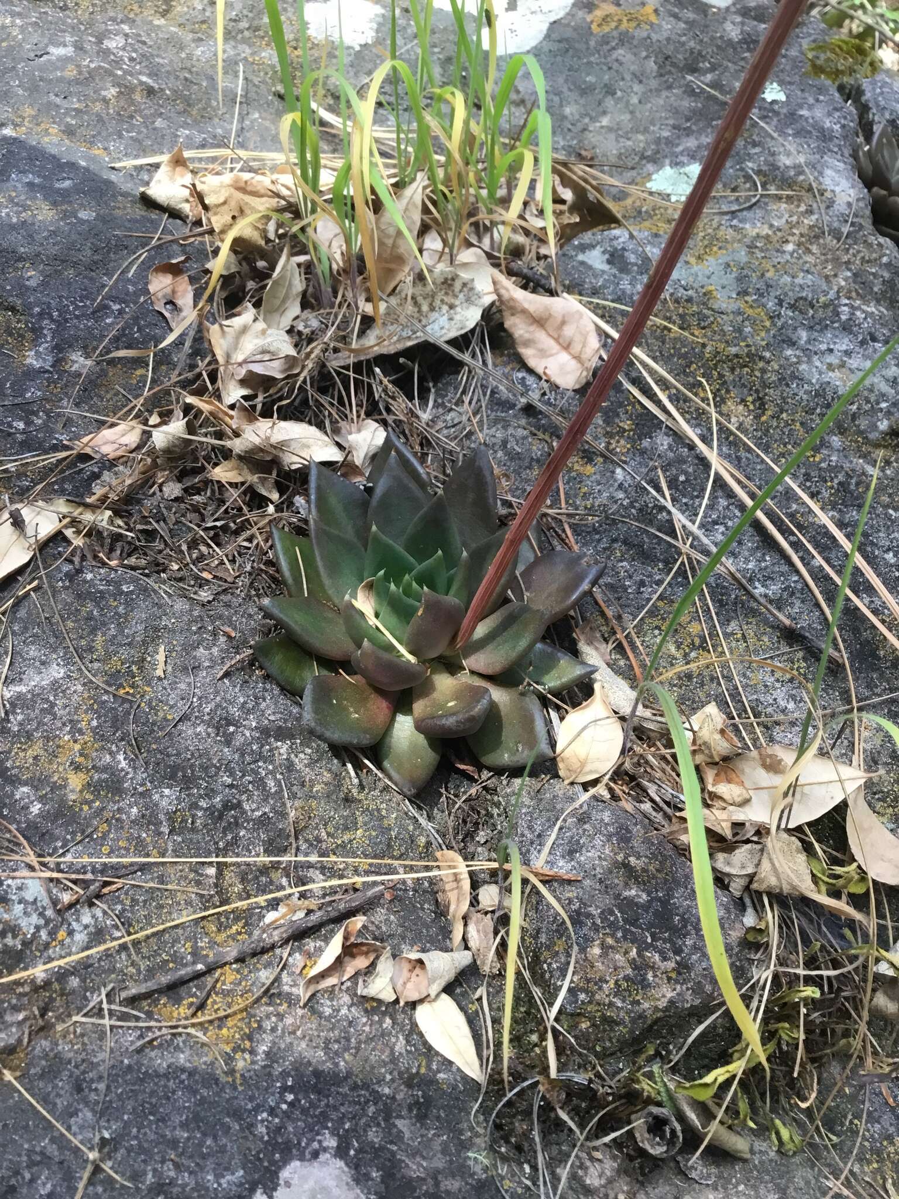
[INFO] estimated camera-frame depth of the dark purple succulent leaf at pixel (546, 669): 37.4 cm
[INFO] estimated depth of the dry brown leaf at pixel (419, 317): 44.4 cm
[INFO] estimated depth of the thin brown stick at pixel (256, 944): 30.9 cm
